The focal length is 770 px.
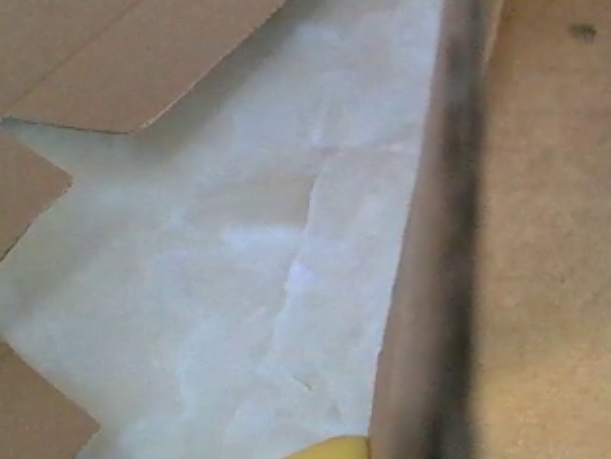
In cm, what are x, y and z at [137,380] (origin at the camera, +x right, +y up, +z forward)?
(-4.8, -4.3, 22.8)

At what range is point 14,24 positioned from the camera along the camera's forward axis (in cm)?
28.1

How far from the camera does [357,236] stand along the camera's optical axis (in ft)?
0.812

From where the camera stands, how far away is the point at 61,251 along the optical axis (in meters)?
0.245

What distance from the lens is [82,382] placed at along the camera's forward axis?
0.228 metres

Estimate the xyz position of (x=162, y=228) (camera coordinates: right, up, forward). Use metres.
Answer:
(-0.045, 0.001, 0.249)

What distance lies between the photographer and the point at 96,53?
273 millimetres

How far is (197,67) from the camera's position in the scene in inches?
10.21

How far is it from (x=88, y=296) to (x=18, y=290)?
0.021 meters

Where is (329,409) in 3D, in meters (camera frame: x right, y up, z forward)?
(0.008, -0.052, 0.224)

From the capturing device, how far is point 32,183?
0.232 meters

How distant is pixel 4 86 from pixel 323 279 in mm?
130

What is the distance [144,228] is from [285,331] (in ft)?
0.185

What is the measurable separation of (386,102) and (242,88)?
5.1 centimetres

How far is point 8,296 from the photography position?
239 millimetres

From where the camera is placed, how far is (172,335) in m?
0.234
